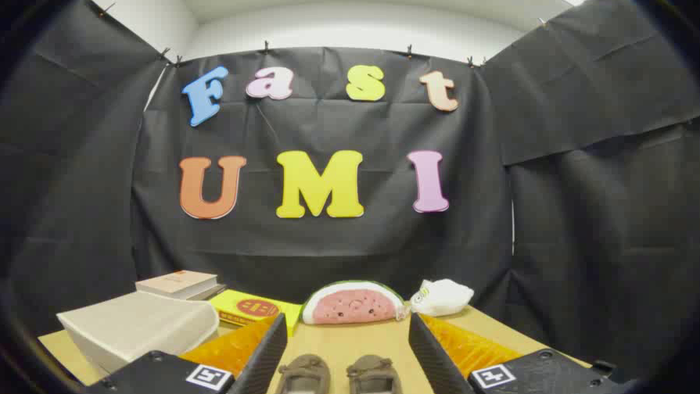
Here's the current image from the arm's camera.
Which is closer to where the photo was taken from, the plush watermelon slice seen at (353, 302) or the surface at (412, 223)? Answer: the plush watermelon slice seen at (353, 302)
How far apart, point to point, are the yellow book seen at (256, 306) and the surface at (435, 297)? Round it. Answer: approximately 52 cm
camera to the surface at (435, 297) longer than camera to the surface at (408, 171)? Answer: no
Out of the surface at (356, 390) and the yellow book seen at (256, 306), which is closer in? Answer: the surface at (356, 390)
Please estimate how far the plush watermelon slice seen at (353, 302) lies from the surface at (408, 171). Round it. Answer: approximately 67 cm
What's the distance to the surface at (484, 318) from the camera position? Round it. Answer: approximately 57 cm
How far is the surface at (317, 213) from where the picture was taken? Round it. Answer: approximately 101 cm
